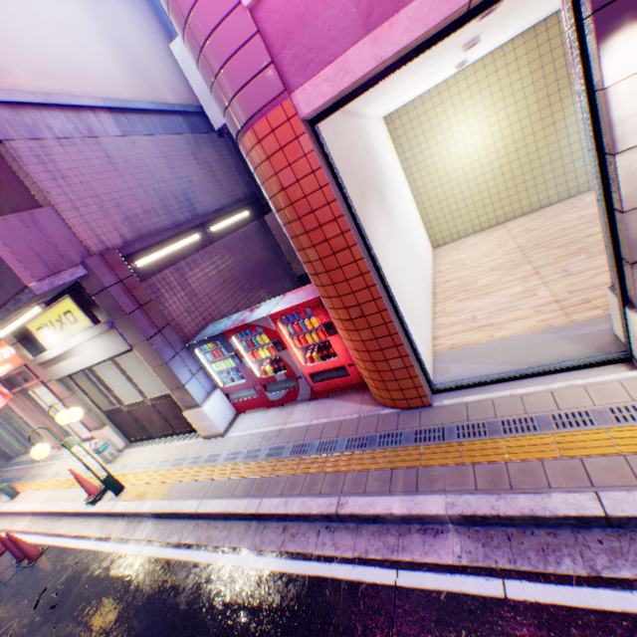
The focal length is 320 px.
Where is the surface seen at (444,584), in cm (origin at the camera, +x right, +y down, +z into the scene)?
(123, 260, 311)

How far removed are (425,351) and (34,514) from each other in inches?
434

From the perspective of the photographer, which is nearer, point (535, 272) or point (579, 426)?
point (579, 426)

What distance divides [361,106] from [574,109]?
6563 mm

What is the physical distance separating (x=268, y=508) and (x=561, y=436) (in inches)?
155

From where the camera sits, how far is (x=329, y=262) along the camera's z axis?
13.8ft

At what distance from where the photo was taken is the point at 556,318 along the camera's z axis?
522 cm

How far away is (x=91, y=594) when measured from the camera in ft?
17.0

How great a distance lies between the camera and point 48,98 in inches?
231

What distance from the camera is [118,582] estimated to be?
5125 millimetres

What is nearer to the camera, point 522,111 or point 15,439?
point 522,111

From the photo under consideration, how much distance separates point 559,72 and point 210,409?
1173 centimetres

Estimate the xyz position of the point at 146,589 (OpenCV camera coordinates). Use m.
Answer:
(-2.56, 4.04, 4.75)

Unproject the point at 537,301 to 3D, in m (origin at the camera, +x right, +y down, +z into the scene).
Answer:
(4.04, -0.32, 5.86)

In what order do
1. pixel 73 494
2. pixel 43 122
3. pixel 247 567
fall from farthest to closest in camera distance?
pixel 73 494 > pixel 43 122 > pixel 247 567

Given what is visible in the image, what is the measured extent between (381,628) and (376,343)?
304 centimetres

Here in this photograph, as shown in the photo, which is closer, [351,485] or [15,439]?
[351,485]

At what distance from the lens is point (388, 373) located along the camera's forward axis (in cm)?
482

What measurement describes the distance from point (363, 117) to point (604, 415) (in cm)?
678

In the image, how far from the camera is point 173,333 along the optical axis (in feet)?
22.0

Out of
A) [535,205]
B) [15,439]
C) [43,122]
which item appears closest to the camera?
[43,122]

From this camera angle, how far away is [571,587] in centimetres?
268

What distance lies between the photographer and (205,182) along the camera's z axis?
9.12 meters
